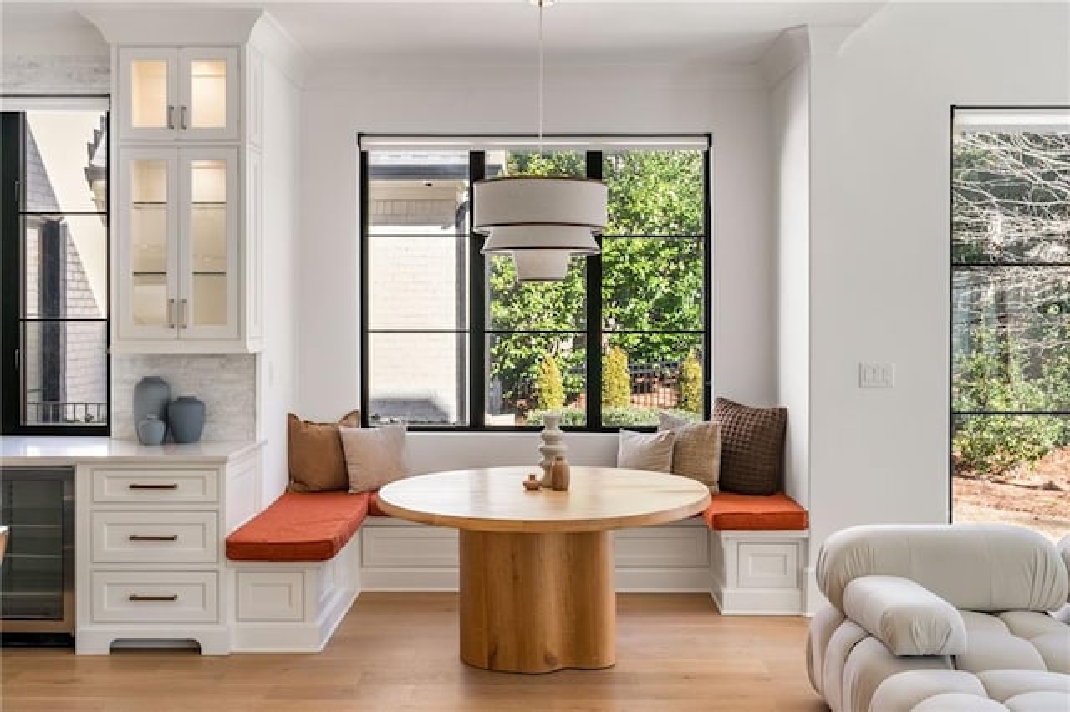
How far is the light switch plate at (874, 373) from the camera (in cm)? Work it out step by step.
Edge pixels: (857, 375), (895, 375)
True size ≈ 17.6 cm
Size in pixels = 895 - 857 = 38 px
Focal length ≈ 1060 px
Depth = focal length × true size / size in pixels = 1060 × 17.6 / 38 = 490.9 cm
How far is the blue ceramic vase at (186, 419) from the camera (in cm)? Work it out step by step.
Edge pixels: (186, 395), (186, 444)
True size ≈ 21.9 cm
Size in pixels = 444 - 395 = 49 px
Depth = focal length × true size / size in pixels = 1060 × 21.9 / 49 = 473.8 cm
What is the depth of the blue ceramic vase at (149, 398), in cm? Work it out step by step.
Edge pixels: (161, 376), (135, 427)
True size ≈ 25.8 cm
Size in pixels = √((161 - 135)² + (427 - 376)²) = 57 px
Depth = focal length × true size / size in pixels = 1060 × 25.8 / 57 = 479.8 cm
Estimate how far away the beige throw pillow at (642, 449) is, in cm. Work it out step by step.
Edge pixels: (617, 451), (673, 451)
True size ≈ 28.7 cm
Size in pixels = 673 - 617 = 56 px
Depth = focal length × true size / size in pixels = 1060 × 28.7 / 56 = 543.2 cm
